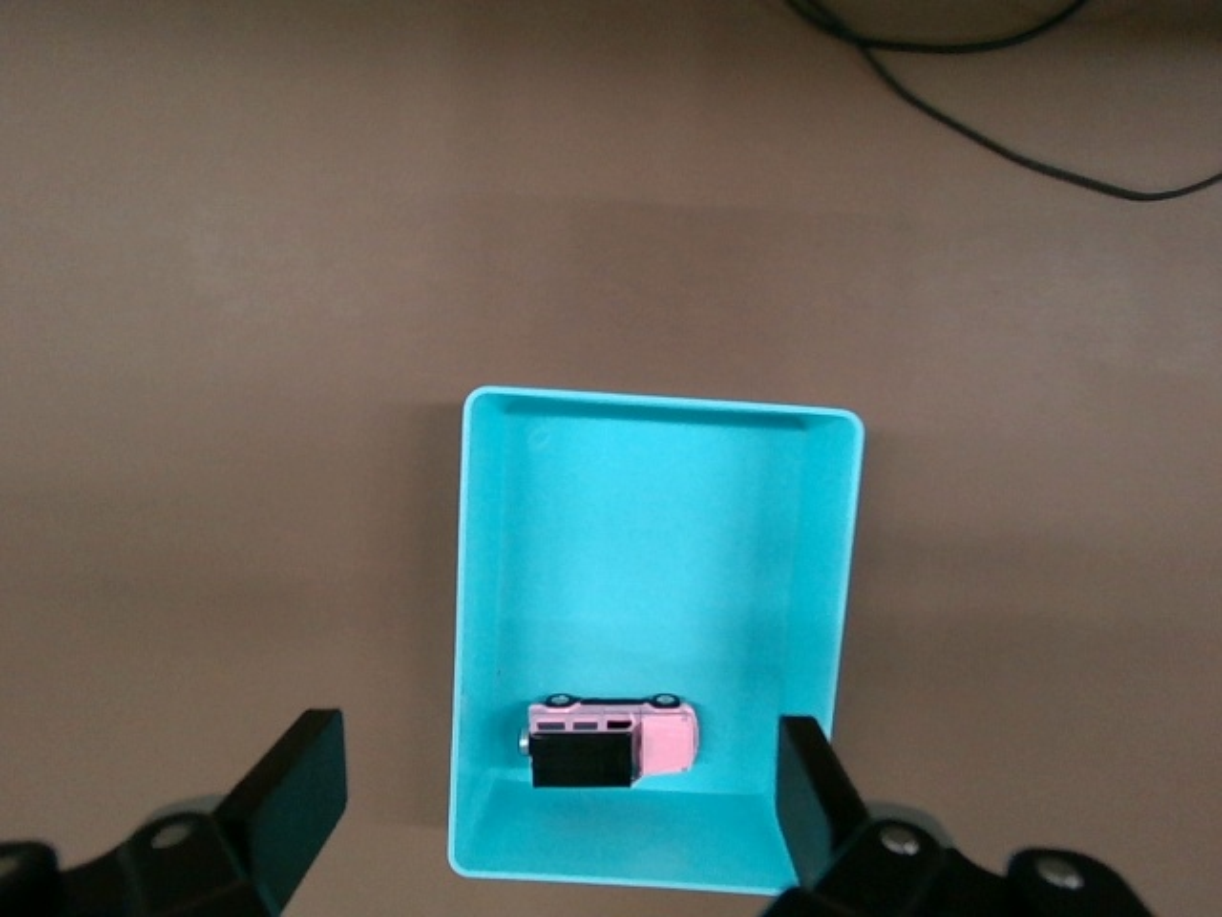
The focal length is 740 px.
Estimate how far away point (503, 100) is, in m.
0.521
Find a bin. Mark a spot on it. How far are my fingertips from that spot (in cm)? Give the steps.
Where the fingertips would meet: pixel (566, 730), depth: about 16.4 cm
Bin: pixel (650, 554), depth: about 55.8 cm
Forward = object depth - fingertip depth = 55.8 - 16.4 = 39.4 cm
Right of the fingertips: about 3.7 cm
Down from the fingertips: about 1.1 cm
Straight-line distance = sqrt(forward^2 + right^2 + down^2) = sqrt(39.4^2 + 3.7^2 + 1.1^2) = 39.6 cm
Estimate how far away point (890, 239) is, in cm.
53.1
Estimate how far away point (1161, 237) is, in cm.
53.1
